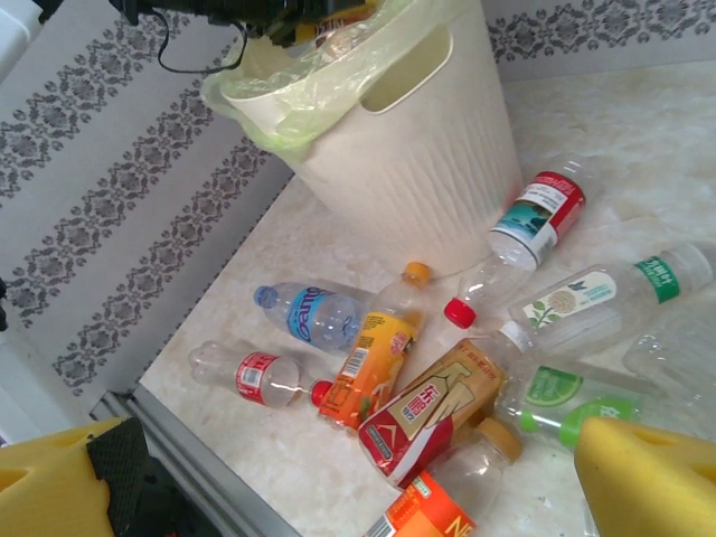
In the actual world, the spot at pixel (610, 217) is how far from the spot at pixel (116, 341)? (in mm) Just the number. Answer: 775
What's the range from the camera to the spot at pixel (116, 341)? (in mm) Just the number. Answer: 763
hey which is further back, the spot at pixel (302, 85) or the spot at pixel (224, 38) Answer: spot at pixel (224, 38)
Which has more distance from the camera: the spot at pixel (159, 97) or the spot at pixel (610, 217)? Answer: spot at pixel (159, 97)
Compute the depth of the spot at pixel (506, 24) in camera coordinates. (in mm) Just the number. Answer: 639
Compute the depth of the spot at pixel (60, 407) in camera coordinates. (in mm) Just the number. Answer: 388
